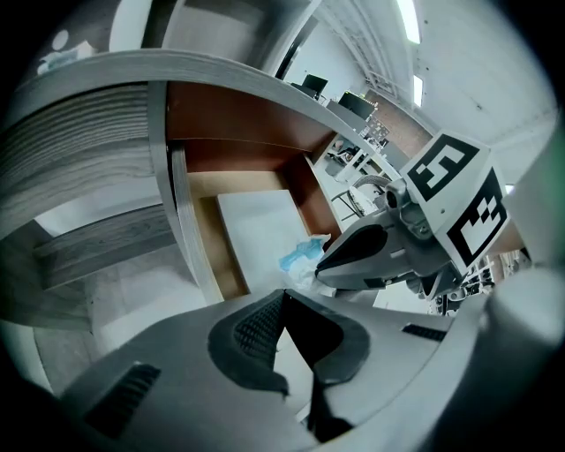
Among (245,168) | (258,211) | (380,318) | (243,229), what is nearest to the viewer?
(380,318)

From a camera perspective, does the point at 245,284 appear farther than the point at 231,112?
Yes

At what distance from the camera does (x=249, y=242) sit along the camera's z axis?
0.145 meters

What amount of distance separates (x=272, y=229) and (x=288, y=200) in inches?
2.48

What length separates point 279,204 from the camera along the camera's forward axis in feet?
0.637

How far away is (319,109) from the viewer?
0.230 feet

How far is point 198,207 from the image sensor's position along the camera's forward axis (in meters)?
0.134

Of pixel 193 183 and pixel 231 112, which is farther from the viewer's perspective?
pixel 193 183

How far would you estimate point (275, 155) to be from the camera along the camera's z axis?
0.188 m

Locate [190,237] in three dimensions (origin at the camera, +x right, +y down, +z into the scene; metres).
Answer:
(-0.061, 0.007, 0.076)

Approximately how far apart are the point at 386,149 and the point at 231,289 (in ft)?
7.371

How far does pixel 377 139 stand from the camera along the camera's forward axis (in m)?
1.616

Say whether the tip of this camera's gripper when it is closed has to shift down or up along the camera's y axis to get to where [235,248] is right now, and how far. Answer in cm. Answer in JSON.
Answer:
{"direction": "up", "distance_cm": 3.2}

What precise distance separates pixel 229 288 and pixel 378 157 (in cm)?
220.2

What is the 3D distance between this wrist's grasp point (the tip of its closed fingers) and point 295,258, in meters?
0.047

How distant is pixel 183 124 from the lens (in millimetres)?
71

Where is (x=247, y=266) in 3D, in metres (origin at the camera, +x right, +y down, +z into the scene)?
(-0.038, 0.041, 0.134)

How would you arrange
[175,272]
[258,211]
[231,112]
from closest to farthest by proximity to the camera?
[231,112]
[258,211]
[175,272]

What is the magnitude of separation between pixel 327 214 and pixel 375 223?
0.250 feet

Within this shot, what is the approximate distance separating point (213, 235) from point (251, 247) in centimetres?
4.4

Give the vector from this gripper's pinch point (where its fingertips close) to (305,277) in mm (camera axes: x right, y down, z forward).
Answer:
(17, 4, 37)

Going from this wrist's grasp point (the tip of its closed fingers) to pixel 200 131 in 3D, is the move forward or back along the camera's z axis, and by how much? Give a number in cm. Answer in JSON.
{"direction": "back", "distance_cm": 2.4}

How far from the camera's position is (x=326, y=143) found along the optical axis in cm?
18.7

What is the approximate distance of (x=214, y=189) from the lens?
0.501 ft

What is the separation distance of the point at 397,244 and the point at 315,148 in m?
0.182

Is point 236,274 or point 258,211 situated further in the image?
point 258,211

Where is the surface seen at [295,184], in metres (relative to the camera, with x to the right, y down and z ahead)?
(0.020, -0.076, 0.229)
